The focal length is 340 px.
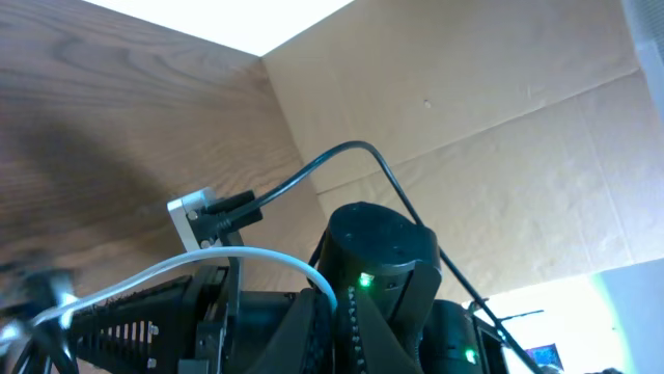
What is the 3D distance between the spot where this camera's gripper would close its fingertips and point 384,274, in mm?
76

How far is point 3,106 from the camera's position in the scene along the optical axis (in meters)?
0.34

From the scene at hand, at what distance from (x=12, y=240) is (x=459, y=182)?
0.80 meters

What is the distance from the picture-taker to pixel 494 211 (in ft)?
2.69

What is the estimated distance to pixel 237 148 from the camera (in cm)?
68.9

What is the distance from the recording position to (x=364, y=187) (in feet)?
2.99

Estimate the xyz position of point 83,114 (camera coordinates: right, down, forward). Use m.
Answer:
(-0.314, -0.091, 0.417)

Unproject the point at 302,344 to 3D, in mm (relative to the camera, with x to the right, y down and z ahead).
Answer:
(-6, 30, 64)

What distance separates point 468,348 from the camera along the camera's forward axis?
214mm

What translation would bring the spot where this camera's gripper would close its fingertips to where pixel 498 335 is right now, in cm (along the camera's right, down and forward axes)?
(12.0, 7.3, 14.7)

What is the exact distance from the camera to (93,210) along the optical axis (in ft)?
1.27

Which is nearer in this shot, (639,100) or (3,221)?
(3,221)

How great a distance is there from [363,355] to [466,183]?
831 mm

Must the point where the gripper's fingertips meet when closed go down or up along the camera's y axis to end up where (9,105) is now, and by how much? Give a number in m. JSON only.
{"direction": "up", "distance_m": 0.119}

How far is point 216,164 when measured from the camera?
61.2 centimetres

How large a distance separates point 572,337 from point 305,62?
2901 millimetres

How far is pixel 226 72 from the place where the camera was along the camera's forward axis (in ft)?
2.47

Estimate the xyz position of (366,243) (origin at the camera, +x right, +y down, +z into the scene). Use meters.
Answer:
(0.017, 0.029, 0.176)

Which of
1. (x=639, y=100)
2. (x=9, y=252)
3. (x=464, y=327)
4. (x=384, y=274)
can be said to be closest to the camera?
(x=384, y=274)

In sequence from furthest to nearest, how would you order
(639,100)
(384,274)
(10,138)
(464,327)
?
(639,100) → (10,138) → (464,327) → (384,274)

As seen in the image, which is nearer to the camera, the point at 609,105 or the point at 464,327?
the point at 464,327

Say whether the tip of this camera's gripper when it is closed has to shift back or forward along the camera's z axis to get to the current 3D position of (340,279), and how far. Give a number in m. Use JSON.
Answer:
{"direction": "forward", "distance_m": 0.076}

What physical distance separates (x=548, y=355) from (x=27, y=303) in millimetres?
3147

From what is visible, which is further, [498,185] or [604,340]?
[604,340]

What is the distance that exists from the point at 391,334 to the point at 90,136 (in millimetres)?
478

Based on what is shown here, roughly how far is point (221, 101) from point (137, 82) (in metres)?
0.20

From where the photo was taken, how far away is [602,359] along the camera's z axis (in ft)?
8.23
